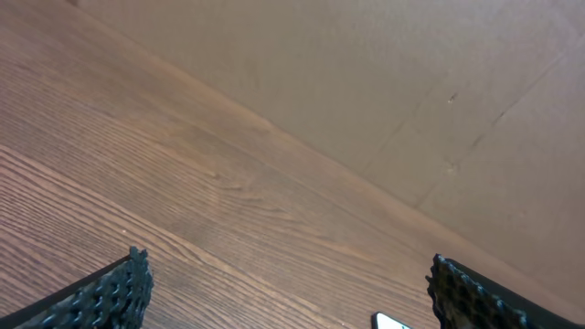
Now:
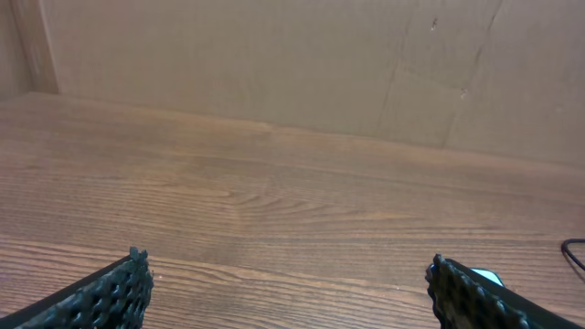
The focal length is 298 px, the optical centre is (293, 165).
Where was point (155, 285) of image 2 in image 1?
[117, 238]
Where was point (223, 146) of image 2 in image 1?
[222, 127]
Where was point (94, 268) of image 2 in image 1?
[59, 197]
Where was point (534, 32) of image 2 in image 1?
[528, 142]
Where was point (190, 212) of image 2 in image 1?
[172, 178]
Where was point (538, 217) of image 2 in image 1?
hidden
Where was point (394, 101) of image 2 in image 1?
[391, 151]
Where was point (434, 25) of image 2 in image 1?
[452, 99]
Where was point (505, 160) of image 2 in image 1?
[463, 241]
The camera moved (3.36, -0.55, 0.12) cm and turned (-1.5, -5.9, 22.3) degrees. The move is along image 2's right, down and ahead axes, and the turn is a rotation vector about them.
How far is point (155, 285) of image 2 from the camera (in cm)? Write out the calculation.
In image 1: (117, 238)
Lens distortion: small
With the camera's turn undone = (117, 238) rotated by (1.5, 5.9, -22.3) degrees = (193, 279)
Parallax in x = 193 - 155 = 38 px
Pixels from centre = 193 - 293 = -100 px
Depth = (focal length × move right - pixels from centre × move ahead) / parallax = (298 × 3.36 - (-100) × 0.12) / 38 = (1001.28 - (-12)) / 38 = 1013.28 / 38 = 26.7 cm
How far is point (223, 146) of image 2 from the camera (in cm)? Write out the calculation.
In image 1: (222, 127)
Lens distortion: small
With the camera's turn undone = (222, 127) rotated by (1.5, 5.9, -22.3) degrees = (243, 144)
Parallax in x = 243 - 223 = 20 px
Pixels from centre = 243 - 293 = -50 px
Depth = (focal length × move right - pixels from centre × move ahead) / parallax = (298 × 3.36 - (-50) × 0.12) / 20 = (1001.28 - (-6)) / 20 = 1007.28 / 20 = 50.4 cm
